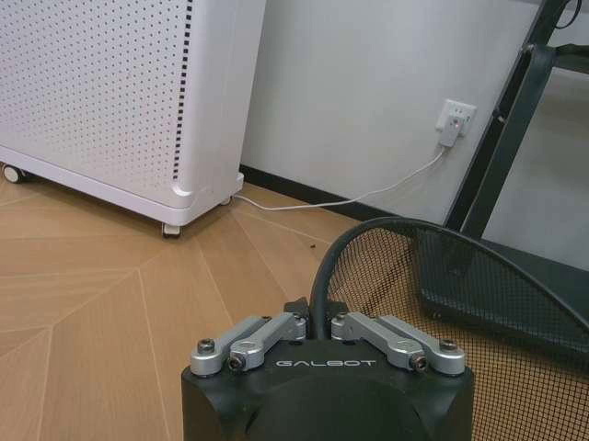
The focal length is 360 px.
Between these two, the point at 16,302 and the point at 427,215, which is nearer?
the point at 16,302

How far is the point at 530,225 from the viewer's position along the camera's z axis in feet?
3.48

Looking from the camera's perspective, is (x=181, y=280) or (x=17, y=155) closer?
(x=181, y=280)

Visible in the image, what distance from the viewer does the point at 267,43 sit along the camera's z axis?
1117mm

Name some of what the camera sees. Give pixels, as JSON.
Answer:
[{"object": "black wire-mesh trash bin", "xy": [478, 303]}]

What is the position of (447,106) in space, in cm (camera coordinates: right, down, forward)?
(42.8, -33.6, 101.5)

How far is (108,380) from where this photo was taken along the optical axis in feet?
1.67

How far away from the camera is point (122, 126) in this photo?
29.66 inches

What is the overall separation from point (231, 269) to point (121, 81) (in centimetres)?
45.0

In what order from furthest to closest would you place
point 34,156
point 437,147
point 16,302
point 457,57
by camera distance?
point 437,147, point 457,57, point 34,156, point 16,302

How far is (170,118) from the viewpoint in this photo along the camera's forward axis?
71.5 cm

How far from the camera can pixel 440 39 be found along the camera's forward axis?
0.97m

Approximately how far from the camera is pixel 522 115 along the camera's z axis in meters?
0.74

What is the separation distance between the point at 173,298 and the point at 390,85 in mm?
830

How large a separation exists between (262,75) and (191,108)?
0.52m

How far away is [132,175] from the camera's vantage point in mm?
792

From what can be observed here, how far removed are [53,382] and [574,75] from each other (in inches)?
49.74

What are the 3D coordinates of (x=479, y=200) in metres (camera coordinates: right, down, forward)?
(0.404, -0.052, 0.790)
